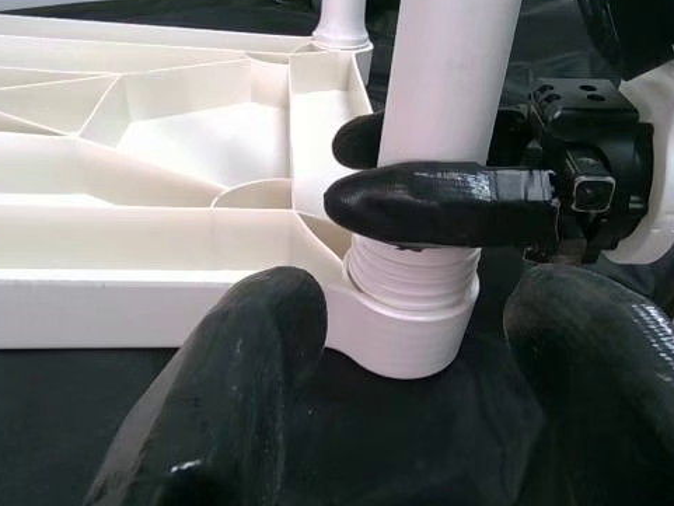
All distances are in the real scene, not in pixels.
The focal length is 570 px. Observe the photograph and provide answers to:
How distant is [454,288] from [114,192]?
0.170 meters

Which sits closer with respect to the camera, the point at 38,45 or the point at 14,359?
the point at 14,359

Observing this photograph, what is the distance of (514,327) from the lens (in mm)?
97

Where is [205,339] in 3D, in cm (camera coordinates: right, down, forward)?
(-1.6, 1.1, 7.2)

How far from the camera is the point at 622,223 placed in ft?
0.596

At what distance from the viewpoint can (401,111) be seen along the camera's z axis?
0.604ft

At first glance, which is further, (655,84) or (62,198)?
(62,198)

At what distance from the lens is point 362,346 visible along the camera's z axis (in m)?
0.222

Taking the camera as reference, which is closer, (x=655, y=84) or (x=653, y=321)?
(x=653, y=321)

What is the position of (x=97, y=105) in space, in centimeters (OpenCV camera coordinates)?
(-13.4, -8.3, 32.9)

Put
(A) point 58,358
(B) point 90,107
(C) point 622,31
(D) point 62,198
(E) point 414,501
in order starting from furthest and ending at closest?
1. (B) point 90,107
2. (D) point 62,198
3. (A) point 58,358
4. (E) point 414,501
5. (C) point 622,31

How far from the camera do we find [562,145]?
0.181m

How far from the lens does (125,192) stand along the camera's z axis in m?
0.275

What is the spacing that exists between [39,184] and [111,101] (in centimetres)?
8.5

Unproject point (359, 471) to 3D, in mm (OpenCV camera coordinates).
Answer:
(8, 75, 192)

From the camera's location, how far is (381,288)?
0.679 feet

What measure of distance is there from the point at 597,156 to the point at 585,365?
0.126m

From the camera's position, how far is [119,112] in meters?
0.347

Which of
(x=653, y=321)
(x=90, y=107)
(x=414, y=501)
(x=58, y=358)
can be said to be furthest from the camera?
(x=90, y=107)

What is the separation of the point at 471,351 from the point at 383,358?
43mm

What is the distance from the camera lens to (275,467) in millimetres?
75

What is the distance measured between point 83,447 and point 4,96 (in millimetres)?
225

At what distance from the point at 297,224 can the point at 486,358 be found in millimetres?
97
